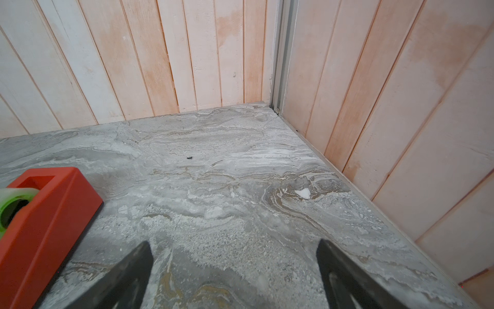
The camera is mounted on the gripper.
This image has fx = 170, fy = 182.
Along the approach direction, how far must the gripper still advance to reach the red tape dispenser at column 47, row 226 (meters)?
0.058 m from the fingertips.

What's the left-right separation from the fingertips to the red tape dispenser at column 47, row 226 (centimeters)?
Best guess: 18.9 cm left.

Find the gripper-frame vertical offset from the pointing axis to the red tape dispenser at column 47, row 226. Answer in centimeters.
Move the gripper 5.0 cm down.

